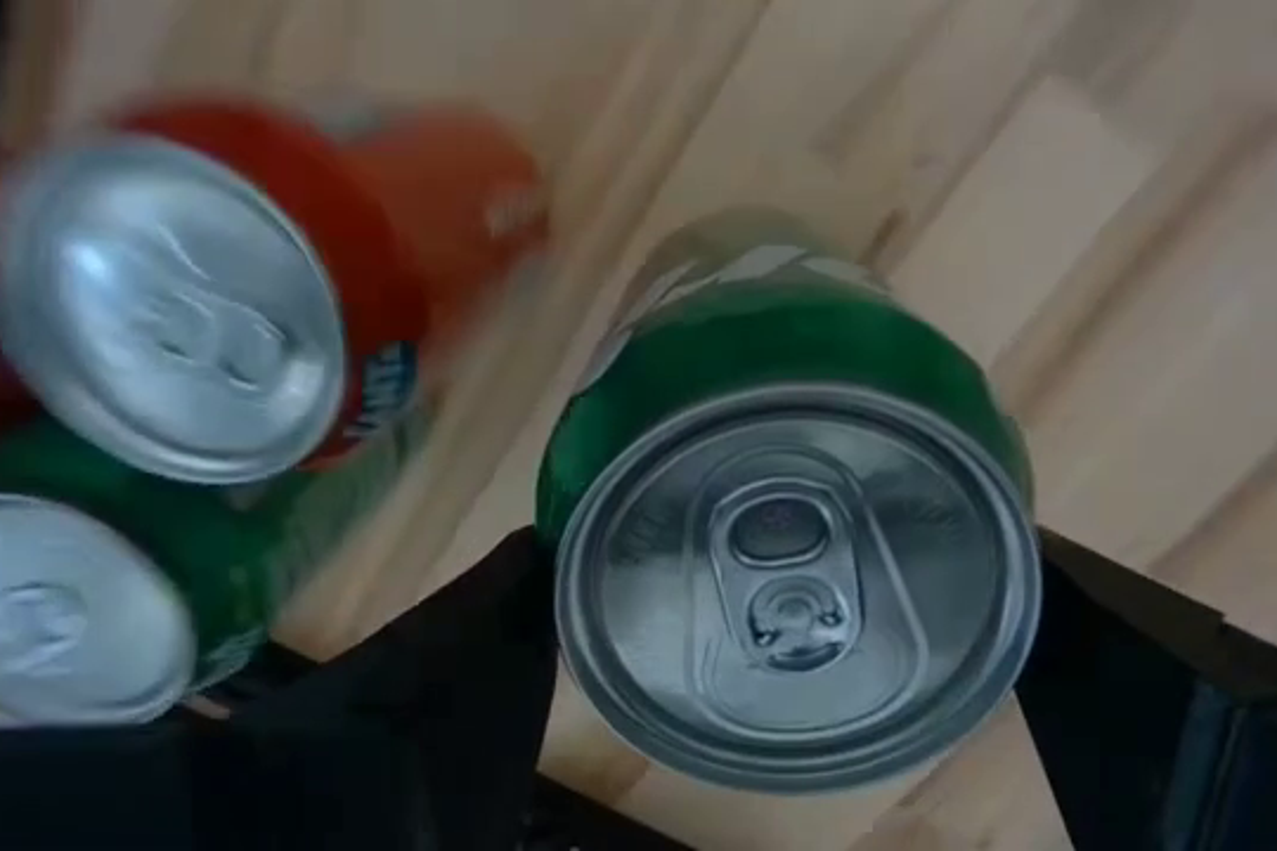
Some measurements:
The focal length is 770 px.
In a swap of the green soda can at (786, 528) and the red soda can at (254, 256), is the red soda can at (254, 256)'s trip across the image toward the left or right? Right
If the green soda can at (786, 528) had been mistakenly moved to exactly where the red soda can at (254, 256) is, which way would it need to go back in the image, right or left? Right
